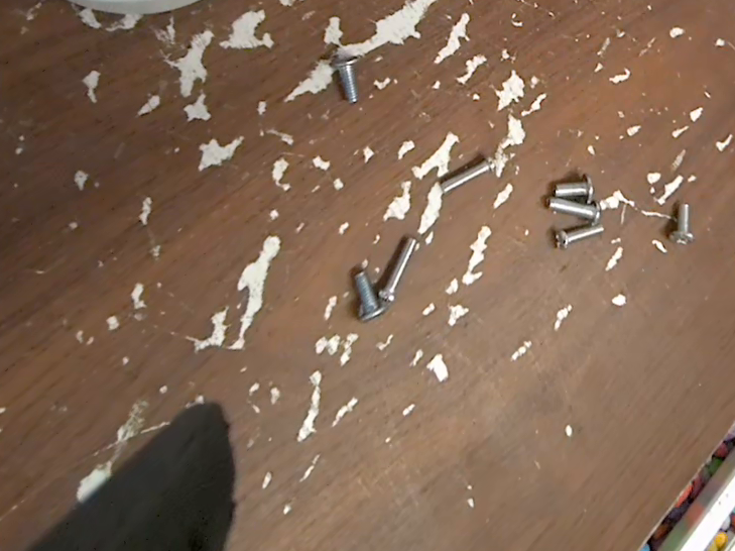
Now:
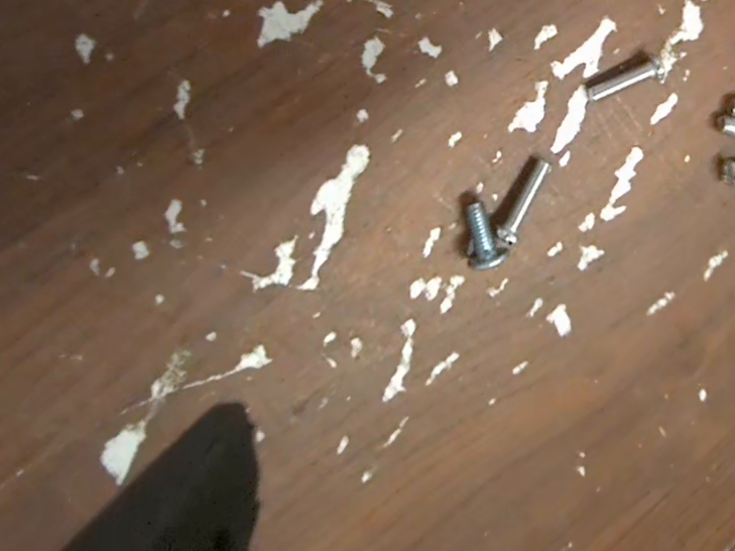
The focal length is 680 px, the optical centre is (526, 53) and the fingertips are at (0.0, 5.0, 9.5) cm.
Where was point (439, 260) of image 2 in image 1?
[337, 321]
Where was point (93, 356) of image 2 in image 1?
[74, 408]
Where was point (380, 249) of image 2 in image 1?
[291, 315]
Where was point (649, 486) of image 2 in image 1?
[533, 517]
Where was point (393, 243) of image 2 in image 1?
[301, 310]
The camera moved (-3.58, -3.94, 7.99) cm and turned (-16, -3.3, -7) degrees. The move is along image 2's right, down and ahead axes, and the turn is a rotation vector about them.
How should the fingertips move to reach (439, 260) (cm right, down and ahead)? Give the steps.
In image 1: (337, 321)
Lens distortion: small
With the camera's turn undone = (337, 321) rotated by (16, 3.3, 7) degrees = (371, 96)
Disparity in y = 96 − 260 = -164 px
Pixels from centre = 96 − 53 = 43 px
Depth = (focal length × move down − pixels from centre × move ahead) / disparity = (680 × (-3.94) − 43 × 7.99) / (-164) = (-2679.2 − 343.57) / (-164) = -3022.77 / (-164) = 18.4 cm
Right of the camera ≈ -2.4 cm
Down from the camera ≈ 5.2 cm
From the fingertips = (right, down, depth) − fingertips = (-2.4, 5.2, 18.4) − (0.0, 5.0, 9.5) = (-2.4, 0.2, 8.9) cm
Would closing now pinch that exact spot? no
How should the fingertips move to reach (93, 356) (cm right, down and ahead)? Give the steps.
In image 1: (74, 408)
Lens distortion: small
With the camera's turn undone = (74, 408) rotated by (16, 3.3, 7) degrees = (139, 138)
Disparity in y = 138 − 356 = -218 px
Pixels from centre = 138 − 53 = 85 px
Depth = (focal length × move down − pixels from centre × move ahead) / disparity = (680 × (-3.94) − 85 × 7.99) / (-218) = (-2679.2 − 679.15) / (-218) = -3358.35 / (-218) = 15.4 cm
Right of the camera ≈ -9.8 cm
Down from the camera ≈ 6.4 cm
From the fingertips = (right, down, depth) − fingertips = (-9.8, 6.4, 15.4) − (0.0, 5.0, 9.5) = (-9.8, 1.4, 5.9) cm
Would closing now pinch that exact spot? no
